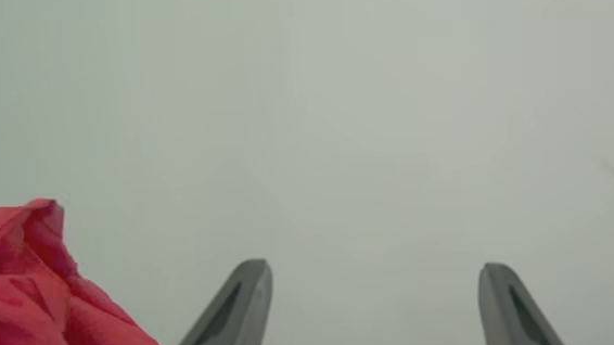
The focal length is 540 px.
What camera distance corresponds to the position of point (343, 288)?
2.386 feet

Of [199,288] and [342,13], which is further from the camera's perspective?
[199,288]

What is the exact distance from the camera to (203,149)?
74.3cm

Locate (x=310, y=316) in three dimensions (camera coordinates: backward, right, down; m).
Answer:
(-0.754, 0.004, 0.208)

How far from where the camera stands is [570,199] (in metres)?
0.60

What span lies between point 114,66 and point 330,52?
295 millimetres

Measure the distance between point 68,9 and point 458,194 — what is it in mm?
553

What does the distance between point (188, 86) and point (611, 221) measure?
55.6 centimetres

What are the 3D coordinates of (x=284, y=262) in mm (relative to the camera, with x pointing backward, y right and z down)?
(-744, -32, 126)

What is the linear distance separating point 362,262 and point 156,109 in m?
0.34

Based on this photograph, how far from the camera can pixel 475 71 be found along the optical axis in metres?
0.60

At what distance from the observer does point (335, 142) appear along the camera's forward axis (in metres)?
0.68

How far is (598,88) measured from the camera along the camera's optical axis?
56.5 centimetres

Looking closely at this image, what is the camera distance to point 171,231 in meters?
0.79

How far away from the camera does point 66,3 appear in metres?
0.76

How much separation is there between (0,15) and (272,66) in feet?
1.28

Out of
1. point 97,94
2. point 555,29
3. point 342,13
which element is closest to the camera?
point 555,29

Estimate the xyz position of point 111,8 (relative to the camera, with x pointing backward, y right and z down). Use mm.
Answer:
(-737, -243, -204)

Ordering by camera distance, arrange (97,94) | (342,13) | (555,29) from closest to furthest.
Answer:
(555,29), (342,13), (97,94)

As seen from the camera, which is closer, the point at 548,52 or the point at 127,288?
the point at 548,52

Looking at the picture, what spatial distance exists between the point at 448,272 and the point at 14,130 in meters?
0.65

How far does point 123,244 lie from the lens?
2.713 feet

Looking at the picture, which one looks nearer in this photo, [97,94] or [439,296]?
[439,296]
